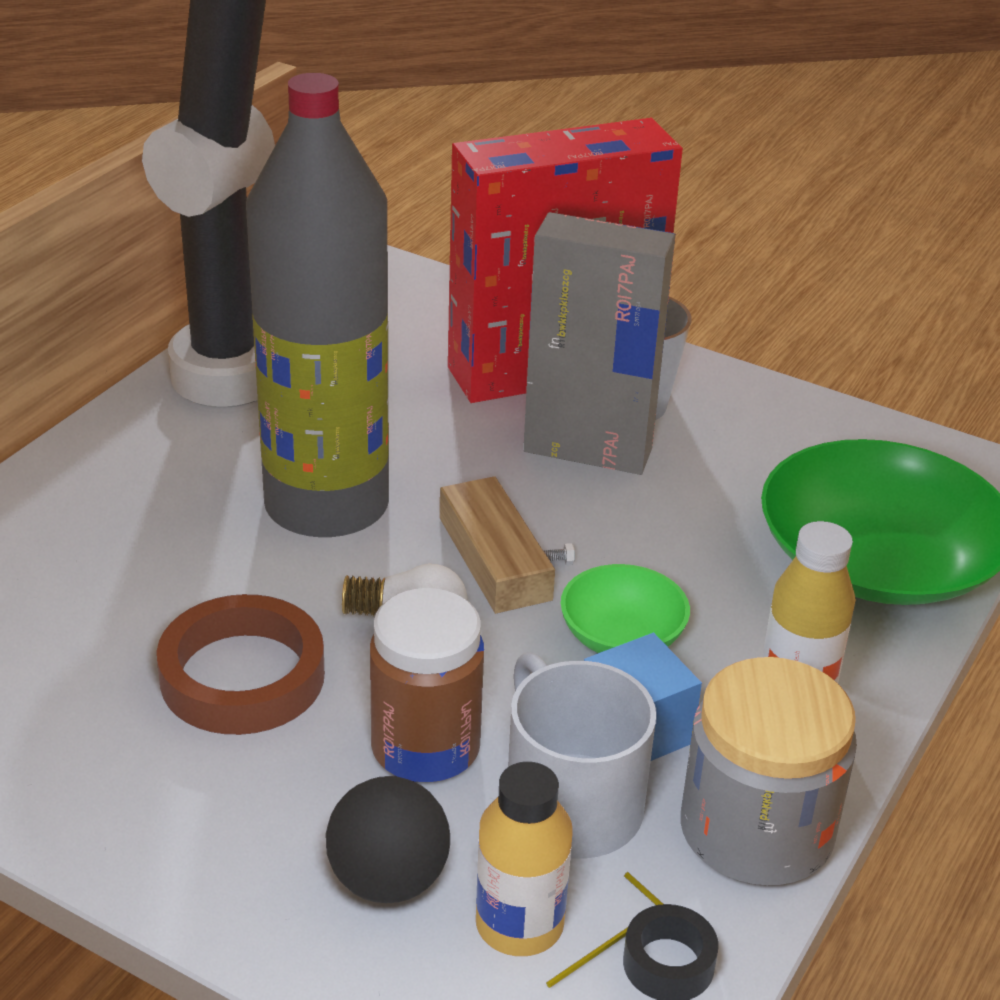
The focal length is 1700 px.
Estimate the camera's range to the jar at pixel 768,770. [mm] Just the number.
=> 882
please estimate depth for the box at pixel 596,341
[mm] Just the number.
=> 1182
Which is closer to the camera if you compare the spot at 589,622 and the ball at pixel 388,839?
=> ball at pixel 388,839
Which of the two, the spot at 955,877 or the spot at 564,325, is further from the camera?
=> spot at 955,877
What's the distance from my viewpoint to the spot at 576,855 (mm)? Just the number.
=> 945
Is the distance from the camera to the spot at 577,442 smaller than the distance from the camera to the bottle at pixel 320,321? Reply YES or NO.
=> NO
